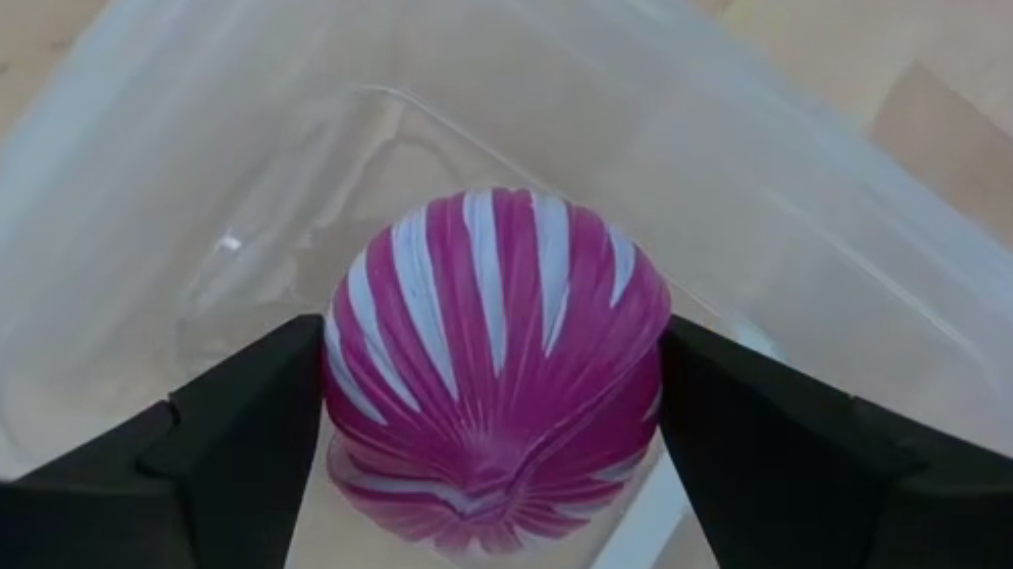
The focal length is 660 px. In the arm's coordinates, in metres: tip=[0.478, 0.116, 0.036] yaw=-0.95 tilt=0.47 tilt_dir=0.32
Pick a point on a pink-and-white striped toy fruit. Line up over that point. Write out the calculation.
Pink-and-white striped toy fruit: at (498, 311)
Spot straight below the gripper: (494, 349)
Error right in the image: about -0.005 m
Error up in the image: about 0.007 m
Image right, in the arm's axes = (cos(yaw), sin(yaw)) = (cos(-0.95), sin(-0.95)) = (0.582, -0.813)
Image up, in the arm's axes = (-sin(yaw), cos(yaw)) = (0.813, 0.582)
Move = error right * image right + error up * image up = -0.005 * (0.582, -0.813) + 0.007 * (0.813, 0.582) = (0.003, 0.008) m
Target = tip + move = (0.478, 0.116) + (0.003, 0.008) = (0.481, 0.124) m
Distance to move = sqrt(0.003^2 + 0.008^2) = 0.009 m
Lined up to begin with (within 0.02 m)? 0.009 < 0.02, so yes
